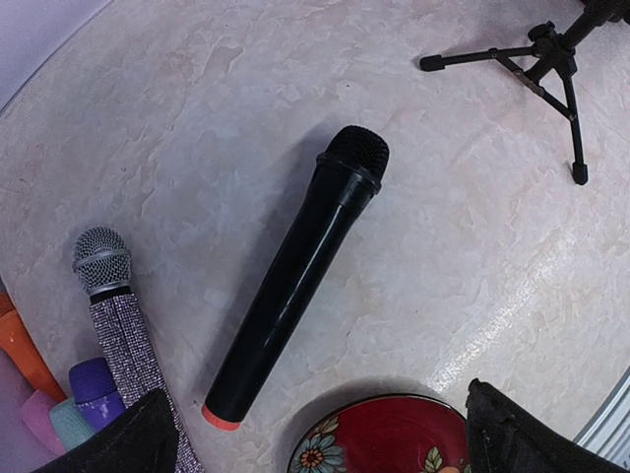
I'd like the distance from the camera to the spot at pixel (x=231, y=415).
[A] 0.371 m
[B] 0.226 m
B
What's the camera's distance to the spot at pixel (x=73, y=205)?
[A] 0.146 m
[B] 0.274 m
B
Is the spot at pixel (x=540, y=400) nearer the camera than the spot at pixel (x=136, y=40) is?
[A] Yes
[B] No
A
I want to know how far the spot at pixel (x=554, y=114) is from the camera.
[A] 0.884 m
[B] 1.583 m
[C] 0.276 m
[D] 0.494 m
C
